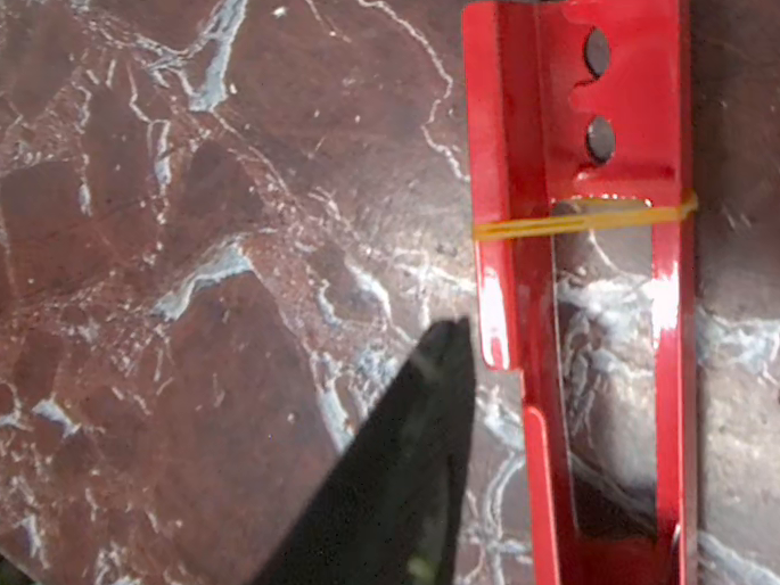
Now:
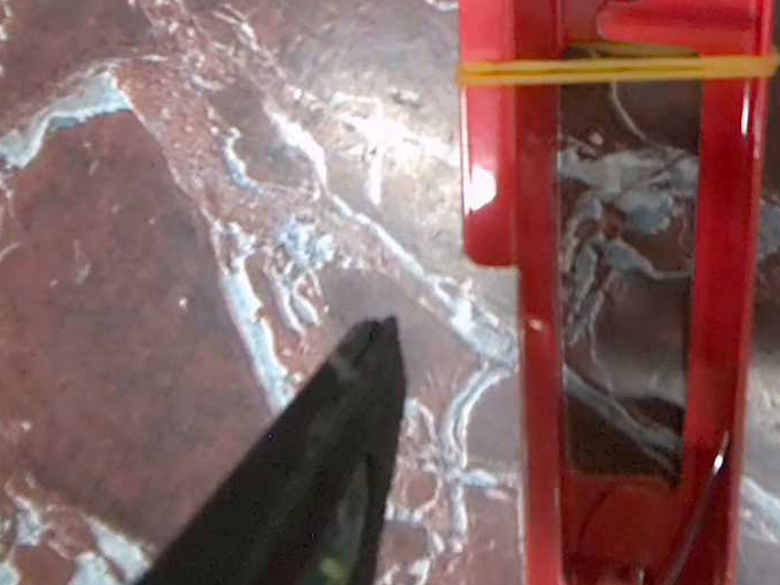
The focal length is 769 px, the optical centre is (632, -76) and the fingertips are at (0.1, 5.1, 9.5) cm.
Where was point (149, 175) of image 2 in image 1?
[265, 320]
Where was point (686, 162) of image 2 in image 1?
[646, 285]
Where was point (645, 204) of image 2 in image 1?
[619, 320]
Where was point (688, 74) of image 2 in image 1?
[635, 220]
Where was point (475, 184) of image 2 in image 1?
[492, 312]
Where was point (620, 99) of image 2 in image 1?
[597, 241]
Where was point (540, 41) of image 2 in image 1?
[533, 201]
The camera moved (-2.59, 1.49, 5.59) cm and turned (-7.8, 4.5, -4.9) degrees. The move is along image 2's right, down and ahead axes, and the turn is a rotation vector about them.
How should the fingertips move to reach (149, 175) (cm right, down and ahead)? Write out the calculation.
In image 1: (265, 320)
Lens distortion: small
With the camera's turn undone = (265, 320) rotated by (7.8, -4.5, 4.9) degrees = (183, 175)
Parallax in x = 183 - 149 = 34 px
Pixels from centre = 183 - 632 = -449 px
Depth = (focal length · move right - pixels from centre · move ahead) / parallax = (769 · (-2.59) - (-449) · 5.59) / 34 = (-1991.71 - (-2509.91)) / 34 = 518.2 / 34 = 15.2 cm
Right of the camera ≈ -9.5 cm
Down from the camera ≈ 4.7 cm
From the fingertips = (right, down, depth) - fingertips = (-9.5, 4.7, 15.2) - (0.1, 5.1, 9.5) = (-9.6, -0.4, 5.7) cm
Between the fingers? no
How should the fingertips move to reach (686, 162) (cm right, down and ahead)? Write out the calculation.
In image 1: (646, 285)
Lens distortion: small
With the camera's turn undone = (646, 285) rotated by (7.8, -4.5, 4.9) degrees = (561, 163)
Parallax in x = 561 - 686 = -125 px
Pixels from centre = 561 - 632 = -71 px
Depth = (focal length · move right - pixels from centre · move ahead) / parallax = (769 · (-2.59) - (-71) · 5.59) / (-125) = (-1991.71 - (-396.89)) / (-125) = -1594.82 / (-125) = 12.8 cm
Right of the camera ≈ 0.9 cm
Down from the camera ≈ 3.7 cm
From the fingertips = (right, down, depth) - fingertips = (0.9, 3.7, 12.8) - (0.1, 5.1, 9.5) = (0.8, -1.4, 3.3) cm
Between the fingers? no
